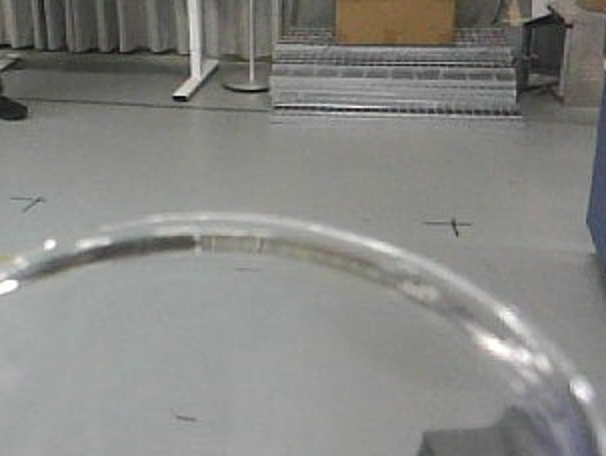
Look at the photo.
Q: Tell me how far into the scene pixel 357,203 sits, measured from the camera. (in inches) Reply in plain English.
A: Approximately 124.4 inches.
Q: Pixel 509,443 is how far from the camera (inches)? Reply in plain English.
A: I'd estimate 3.9 inches.
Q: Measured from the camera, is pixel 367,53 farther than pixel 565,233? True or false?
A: True
